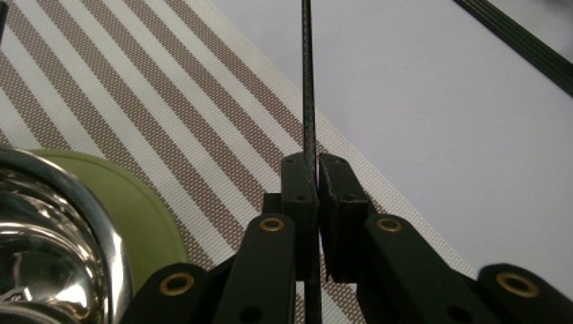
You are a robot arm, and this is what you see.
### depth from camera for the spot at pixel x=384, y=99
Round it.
Estimated at 20 centimeters.

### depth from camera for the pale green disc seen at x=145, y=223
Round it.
Estimated at 15 centimeters.

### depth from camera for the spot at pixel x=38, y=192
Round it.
Estimated at 11 centimeters.

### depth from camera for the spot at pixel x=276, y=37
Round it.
Estimated at 21 centimeters.

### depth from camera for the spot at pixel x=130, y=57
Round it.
Estimated at 19 centimeters.

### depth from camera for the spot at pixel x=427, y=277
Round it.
Estimated at 5 centimeters.

